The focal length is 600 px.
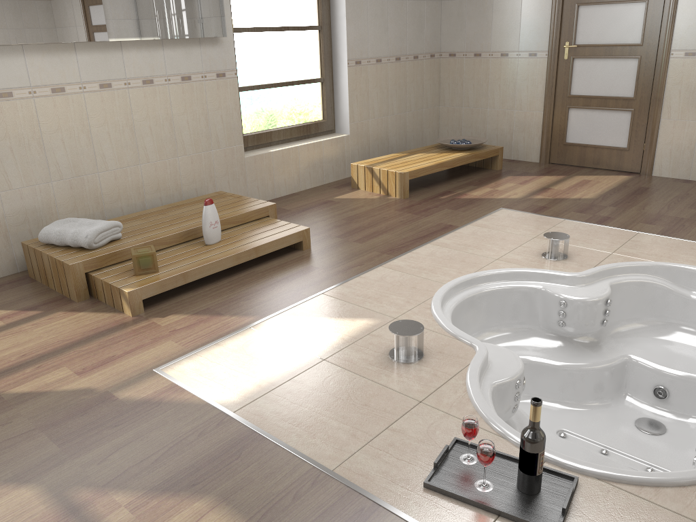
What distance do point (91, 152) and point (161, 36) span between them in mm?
892

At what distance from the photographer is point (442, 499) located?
1.78m

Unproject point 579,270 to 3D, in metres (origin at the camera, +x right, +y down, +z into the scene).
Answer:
(1.31, 0.05, 3.41)

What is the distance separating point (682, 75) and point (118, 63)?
444cm

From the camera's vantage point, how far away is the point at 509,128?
621cm

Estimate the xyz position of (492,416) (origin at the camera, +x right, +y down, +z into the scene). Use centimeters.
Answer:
(51, 55, 213)

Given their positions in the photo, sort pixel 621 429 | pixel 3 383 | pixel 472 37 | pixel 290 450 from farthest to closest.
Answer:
pixel 472 37, pixel 621 429, pixel 3 383, pixel 290 450

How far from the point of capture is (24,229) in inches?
144

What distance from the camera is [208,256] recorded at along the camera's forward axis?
343cm

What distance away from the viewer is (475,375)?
238 centimetres

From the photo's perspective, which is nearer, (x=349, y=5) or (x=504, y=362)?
(x=504, y=362)

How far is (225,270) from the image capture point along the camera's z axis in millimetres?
3588

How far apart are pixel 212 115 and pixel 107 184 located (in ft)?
3.16

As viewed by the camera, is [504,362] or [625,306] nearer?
[504,362]

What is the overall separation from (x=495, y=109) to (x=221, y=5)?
124 inches

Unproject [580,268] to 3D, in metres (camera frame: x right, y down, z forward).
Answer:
(1.33, 0.04, 3.44)

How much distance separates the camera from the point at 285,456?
1993mm

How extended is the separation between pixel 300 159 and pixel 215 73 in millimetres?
1118

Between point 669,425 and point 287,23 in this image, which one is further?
point 287,23

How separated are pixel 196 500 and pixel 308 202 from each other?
3391 millimetres

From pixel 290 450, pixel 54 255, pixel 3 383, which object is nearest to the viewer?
pixel 290 450

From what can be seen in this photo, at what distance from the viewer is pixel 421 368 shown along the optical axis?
2.48 m

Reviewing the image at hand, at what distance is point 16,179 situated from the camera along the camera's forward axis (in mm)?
3559
